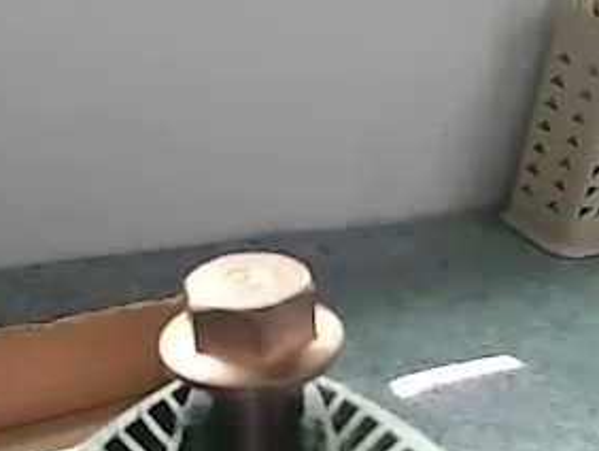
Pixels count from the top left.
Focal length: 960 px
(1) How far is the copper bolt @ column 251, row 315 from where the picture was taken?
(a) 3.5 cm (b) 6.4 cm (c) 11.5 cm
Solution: c
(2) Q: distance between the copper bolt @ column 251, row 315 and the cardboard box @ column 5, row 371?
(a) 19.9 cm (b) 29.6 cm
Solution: b
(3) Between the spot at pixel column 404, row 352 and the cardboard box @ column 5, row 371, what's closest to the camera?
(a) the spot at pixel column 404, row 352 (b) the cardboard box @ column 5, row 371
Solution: b
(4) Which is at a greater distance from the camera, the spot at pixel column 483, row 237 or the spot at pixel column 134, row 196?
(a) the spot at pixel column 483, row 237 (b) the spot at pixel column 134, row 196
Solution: a
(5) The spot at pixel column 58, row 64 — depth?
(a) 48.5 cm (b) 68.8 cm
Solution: a
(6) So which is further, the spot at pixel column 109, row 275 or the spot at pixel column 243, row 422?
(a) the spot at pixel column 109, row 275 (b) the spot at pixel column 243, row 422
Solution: a
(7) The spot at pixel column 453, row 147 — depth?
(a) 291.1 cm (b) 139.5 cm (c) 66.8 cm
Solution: c
